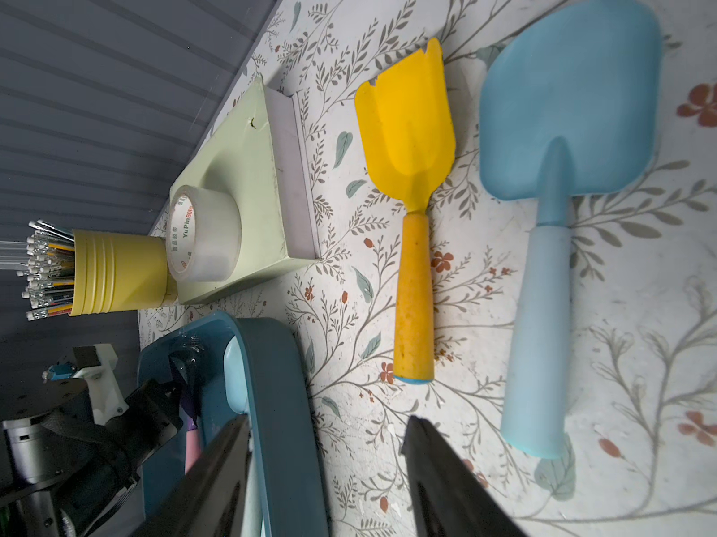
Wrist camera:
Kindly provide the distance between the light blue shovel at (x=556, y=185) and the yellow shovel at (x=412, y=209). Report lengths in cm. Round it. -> 8 centimetres
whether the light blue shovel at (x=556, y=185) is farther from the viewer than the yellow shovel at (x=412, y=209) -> no
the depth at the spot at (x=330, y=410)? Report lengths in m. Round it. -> 0.27 metres
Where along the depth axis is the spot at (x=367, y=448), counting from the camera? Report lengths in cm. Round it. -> 25 centimetres
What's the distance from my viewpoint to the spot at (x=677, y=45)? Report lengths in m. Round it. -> 0.14 metres
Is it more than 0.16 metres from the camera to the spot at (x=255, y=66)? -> yes
